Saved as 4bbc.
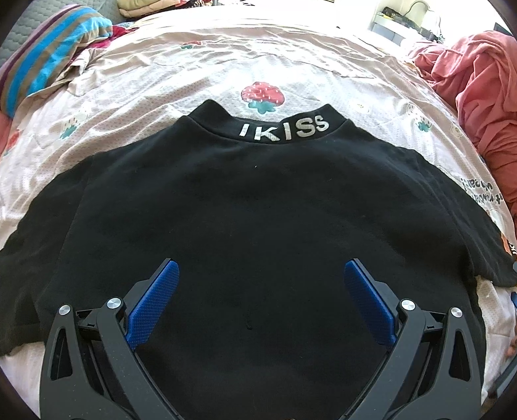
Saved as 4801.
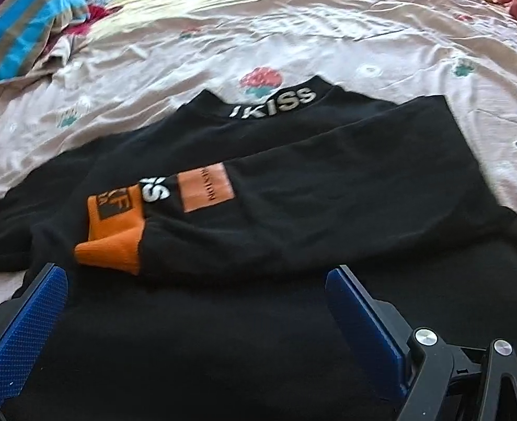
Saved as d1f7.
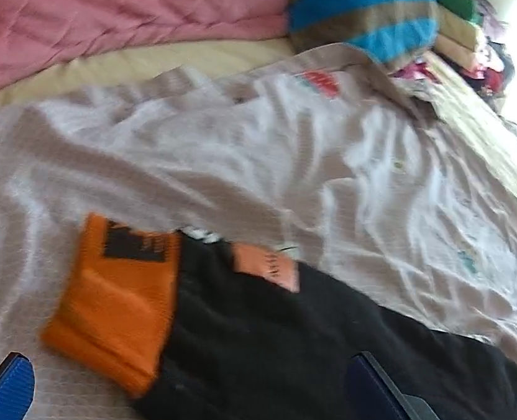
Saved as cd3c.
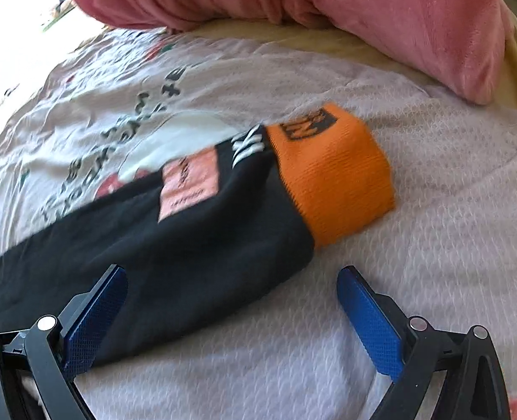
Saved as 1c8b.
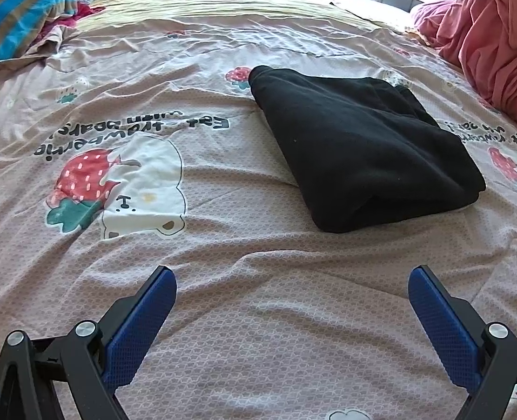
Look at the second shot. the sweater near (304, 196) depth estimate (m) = 0.249
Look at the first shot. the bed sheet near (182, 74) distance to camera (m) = 0.238
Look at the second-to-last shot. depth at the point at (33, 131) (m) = 0.320
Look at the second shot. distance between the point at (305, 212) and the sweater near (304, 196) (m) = 0.015
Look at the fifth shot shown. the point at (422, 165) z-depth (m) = 0.212
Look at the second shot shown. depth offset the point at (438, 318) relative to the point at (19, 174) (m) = -0.164
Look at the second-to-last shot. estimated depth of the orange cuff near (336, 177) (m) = 0.108
